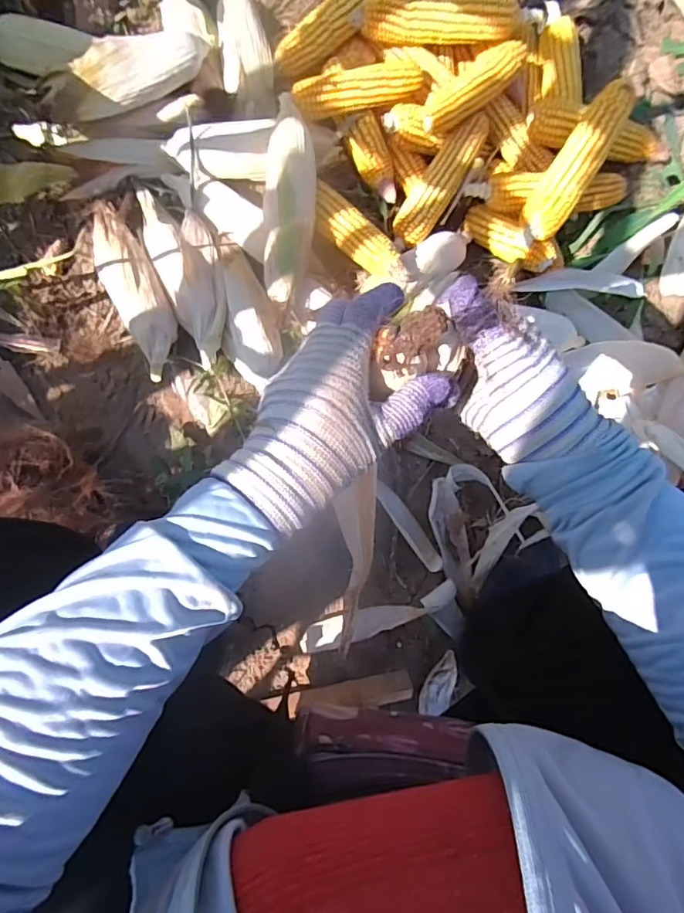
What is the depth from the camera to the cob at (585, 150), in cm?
63.4
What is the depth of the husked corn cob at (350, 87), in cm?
66.6
